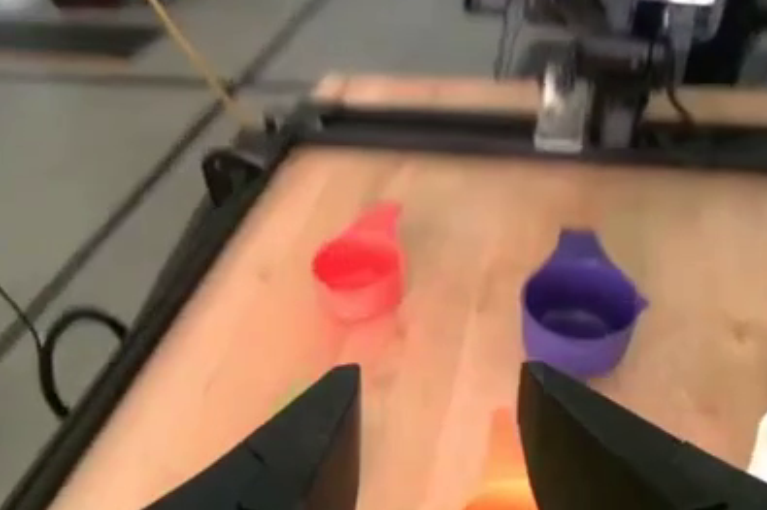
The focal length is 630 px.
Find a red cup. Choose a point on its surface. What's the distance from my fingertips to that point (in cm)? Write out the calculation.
Where the fingertips would meet: at (452, 393), depth: about 11.0 cm
Red cup: at (356, 264), depth: about 54.6 cm
Ahead = object depth - fingertip depth = 54.6 - 11.0 = 43.6 cm
Right of the fingertips: about -4.2 cm
Down from the fingertips: about -3.6 cm
Straight-line distance = sqrt(ahead^2 + right^2 + down^2) = sqrt(43.6^2 + (-4.2)^2 + (-3.6)^2) = 43.9 cm
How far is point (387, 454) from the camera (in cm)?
44.2
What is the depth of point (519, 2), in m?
0.457
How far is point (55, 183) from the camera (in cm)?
246.3
